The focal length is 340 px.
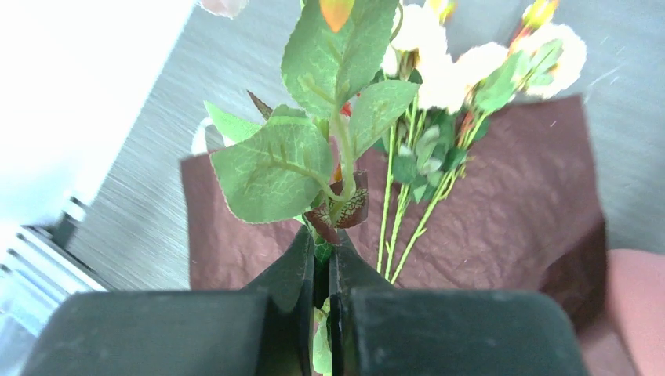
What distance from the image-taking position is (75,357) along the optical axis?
3.0 cm

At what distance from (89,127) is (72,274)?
9.34 inches

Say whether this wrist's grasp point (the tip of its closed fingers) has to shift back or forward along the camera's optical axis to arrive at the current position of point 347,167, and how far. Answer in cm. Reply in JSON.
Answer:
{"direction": "back", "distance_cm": 3.6}

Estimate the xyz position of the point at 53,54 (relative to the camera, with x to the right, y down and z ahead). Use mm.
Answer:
(-384, -193, 468)

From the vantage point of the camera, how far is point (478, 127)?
0.40 metres

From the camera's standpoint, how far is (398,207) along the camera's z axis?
1.345ft

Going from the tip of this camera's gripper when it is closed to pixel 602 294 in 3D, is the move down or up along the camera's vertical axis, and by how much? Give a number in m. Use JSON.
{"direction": "down", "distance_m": 0.074}

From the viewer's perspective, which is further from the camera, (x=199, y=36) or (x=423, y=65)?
(x=199, y=36)

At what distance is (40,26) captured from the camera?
0.44 metres

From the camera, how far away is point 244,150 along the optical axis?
3.78 inches

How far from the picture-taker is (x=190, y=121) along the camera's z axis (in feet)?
1.65

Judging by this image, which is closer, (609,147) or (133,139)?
(609,147)

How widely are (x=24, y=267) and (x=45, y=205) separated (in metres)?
0.10

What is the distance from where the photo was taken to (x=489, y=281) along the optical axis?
396 millimetres

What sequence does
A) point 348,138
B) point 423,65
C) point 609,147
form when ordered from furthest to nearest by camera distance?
point 609,147, point 423,65, point 348,138

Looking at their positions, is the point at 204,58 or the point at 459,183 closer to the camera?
the point at 459,183

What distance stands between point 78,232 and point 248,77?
36.5 centimetres

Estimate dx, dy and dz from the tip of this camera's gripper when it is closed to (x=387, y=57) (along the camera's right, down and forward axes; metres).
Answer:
(0.067, -0.166, 0.221)

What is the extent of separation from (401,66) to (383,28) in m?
0.28

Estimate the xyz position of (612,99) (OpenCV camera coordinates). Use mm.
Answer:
(325, -106, 385)

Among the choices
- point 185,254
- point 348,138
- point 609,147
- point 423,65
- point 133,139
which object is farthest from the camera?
point 133,139

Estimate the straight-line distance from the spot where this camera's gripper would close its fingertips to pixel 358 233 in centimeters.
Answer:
29.0

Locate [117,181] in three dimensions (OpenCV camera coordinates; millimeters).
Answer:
(-328, -17, 523)

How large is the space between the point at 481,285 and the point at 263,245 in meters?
0.27

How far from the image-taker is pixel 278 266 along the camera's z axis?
95 mm

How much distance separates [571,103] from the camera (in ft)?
1.28

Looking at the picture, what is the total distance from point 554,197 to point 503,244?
0.258ft
